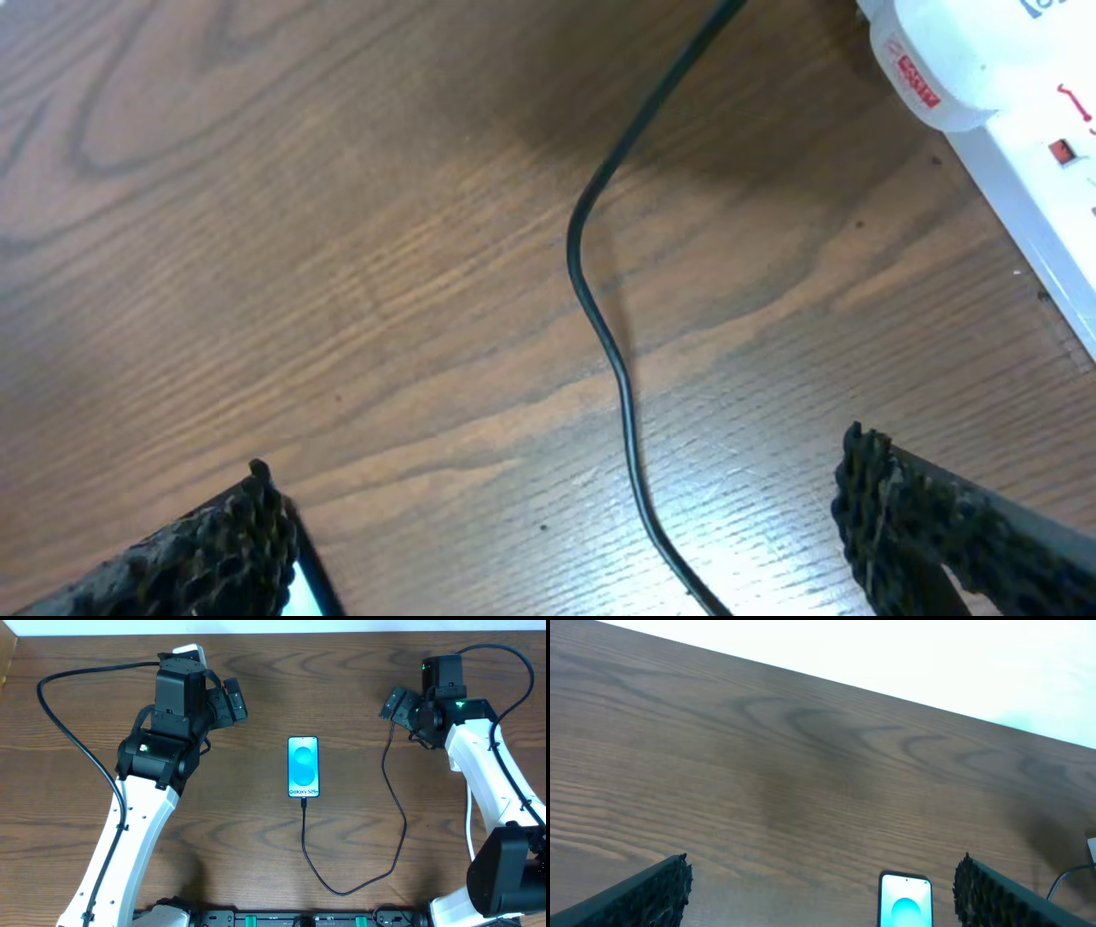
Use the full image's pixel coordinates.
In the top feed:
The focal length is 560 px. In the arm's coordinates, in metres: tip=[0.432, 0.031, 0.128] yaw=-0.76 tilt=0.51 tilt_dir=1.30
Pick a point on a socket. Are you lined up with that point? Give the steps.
Socket: pixel (1013, 104)
Where the gripper would land: (628, 399)
Offset right in the image ≈ 0.108 m
Offset up in the image ≈ 0.091 m
Image right, in the arm's axes = (cos(yaw), sin(yaw)) = (cos(-0.76), sin(-0.76)) = (0.725, -0.689)
Image up, in the arm's axes = (-sin(yaw), cos(yaw)) = (0.689, 0.725)
Move = offset right × image right + offset up × image up = 0.108 × (0.725, -0.689) + 0.091 × (0.689, 0.725) = (0.141, -0.008) m
New position = tip + move = (0.432, 0.031) + (0.141, -0.008) = (0.573, 0.023) m
Length of the move = √(0.141² + (-0.008)²) = 0.141 m
Lined up (within 0.02 m)? 0.141 ≥ 0.02, so no
